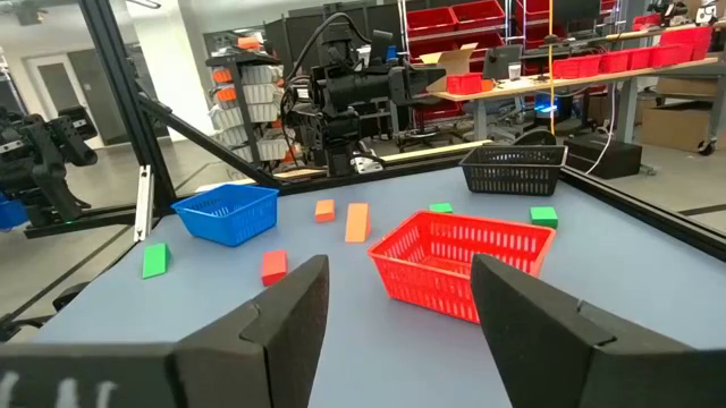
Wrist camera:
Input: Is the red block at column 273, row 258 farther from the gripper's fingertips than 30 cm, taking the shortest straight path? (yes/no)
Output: yes
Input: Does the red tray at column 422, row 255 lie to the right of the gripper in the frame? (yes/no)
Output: yes
